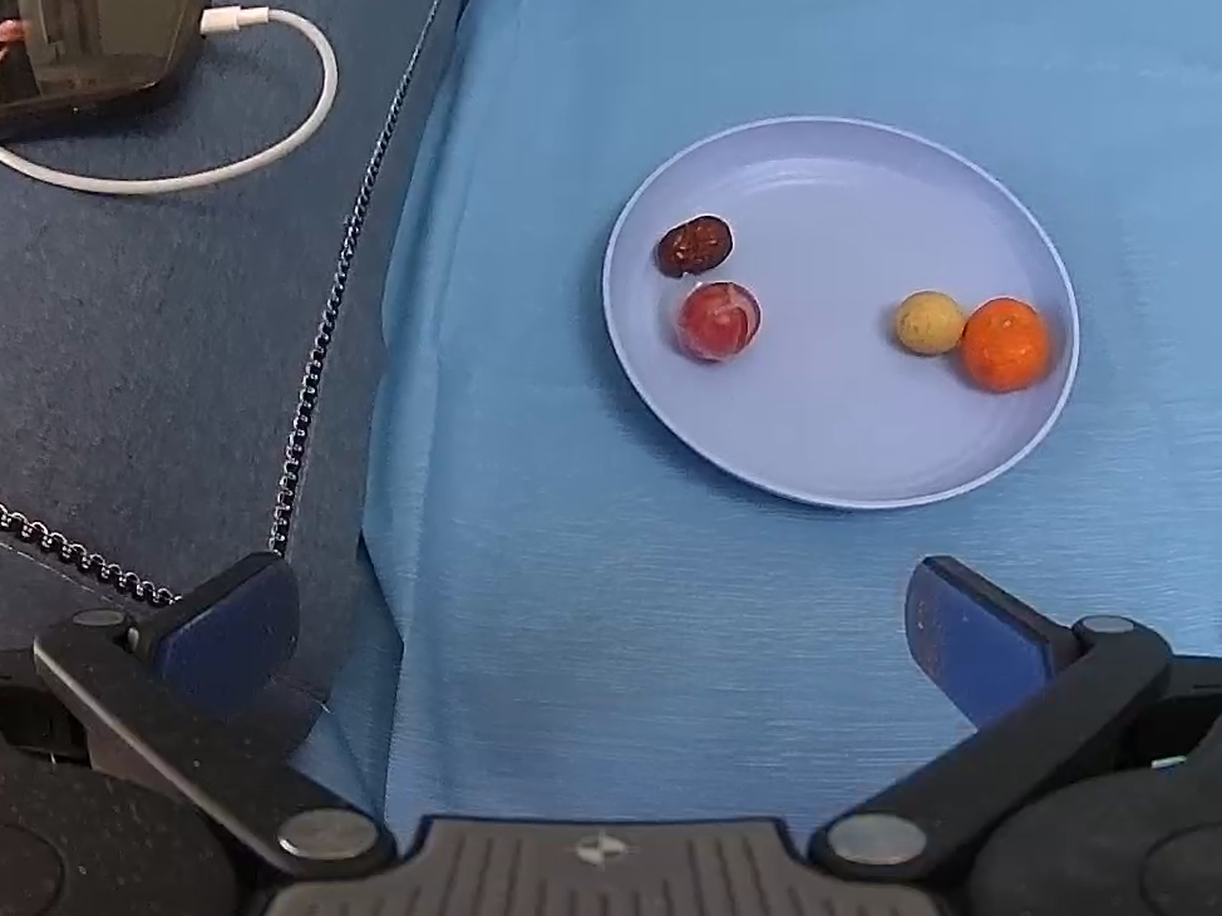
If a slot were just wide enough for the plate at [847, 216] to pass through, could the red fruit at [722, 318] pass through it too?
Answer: yes
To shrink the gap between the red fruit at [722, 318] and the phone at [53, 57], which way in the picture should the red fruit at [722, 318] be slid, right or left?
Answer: left
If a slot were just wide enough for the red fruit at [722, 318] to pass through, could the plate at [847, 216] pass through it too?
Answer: no
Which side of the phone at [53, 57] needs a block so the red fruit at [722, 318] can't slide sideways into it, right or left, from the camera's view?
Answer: right
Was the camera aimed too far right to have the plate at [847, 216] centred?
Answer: no
